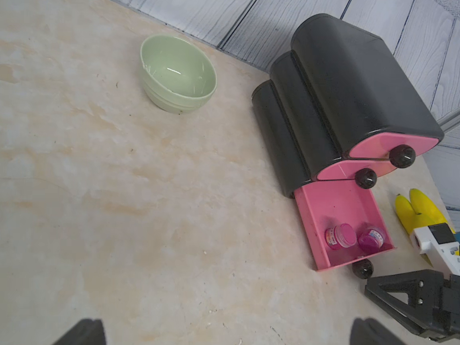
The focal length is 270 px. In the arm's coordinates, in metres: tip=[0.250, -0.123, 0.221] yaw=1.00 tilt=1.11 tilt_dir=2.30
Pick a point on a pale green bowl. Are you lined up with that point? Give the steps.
Pale green bowl: at (177, 69)
Spot straight below the gripper: (115, 344)
Gap right in the image ≈ 0.019 m
Gap up in the image ≈ 0.338 m
Image right, in the arm's axes = (cos(yaw), sin(yaw)) = (cos(1.00), sin(1.00)) = (0.540, 0.841)
Image up, in the arm's axes = (-sin(yaw), cos(yaw)) = (-0.841, 0.540)
Move = gap right × image right + gap up × image up = 0.019 × (0.540, 0.841) + 0.338 × (-0.841, 0.540) = (-0.274, 0.198) m
Goal = tip + move = (0.250, -0.123) + (-0.274, 0.198) = (-0.024, 0.075) m
Distance to move = √((-0.274)² + 0.198²) = 0.338 m
Lined up (within 0.02 m)? 0.338 ≥ 0.02, so no
